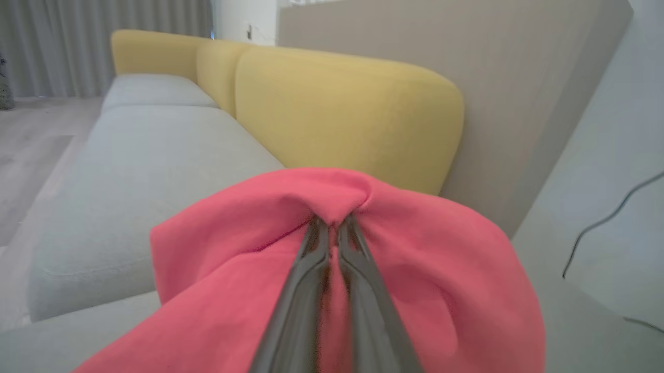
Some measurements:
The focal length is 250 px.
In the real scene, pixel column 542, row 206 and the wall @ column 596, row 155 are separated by 7.6 in, point to point.
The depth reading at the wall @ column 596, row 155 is 25.2 in.
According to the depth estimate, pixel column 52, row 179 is 45.2 in from the camera.
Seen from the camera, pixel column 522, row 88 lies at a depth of 21.9 in.
